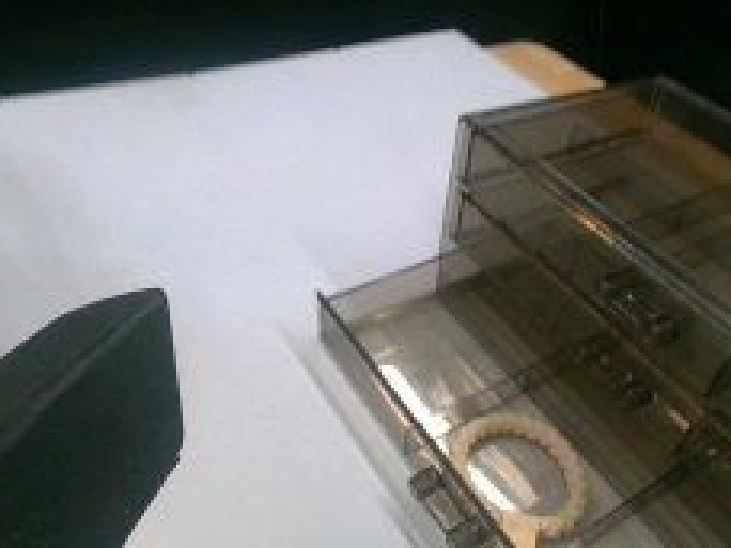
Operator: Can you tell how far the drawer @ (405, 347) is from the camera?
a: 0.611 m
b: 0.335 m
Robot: b: 0.335 m
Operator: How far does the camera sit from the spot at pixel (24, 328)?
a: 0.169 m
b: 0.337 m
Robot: b: 0.337 m
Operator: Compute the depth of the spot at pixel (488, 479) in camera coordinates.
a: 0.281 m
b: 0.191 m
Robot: a: 0.281 m
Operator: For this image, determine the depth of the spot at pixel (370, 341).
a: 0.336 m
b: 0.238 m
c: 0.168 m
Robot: a: 0.336 m
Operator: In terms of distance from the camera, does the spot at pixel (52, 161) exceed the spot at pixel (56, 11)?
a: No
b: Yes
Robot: a: No
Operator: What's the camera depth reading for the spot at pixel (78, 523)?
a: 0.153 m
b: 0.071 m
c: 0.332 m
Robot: b: 0.071 m
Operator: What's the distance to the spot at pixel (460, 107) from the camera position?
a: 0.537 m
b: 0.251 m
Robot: a: 0.537 m
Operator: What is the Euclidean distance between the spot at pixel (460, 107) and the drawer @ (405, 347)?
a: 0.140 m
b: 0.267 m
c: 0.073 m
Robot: b: 0.267 m
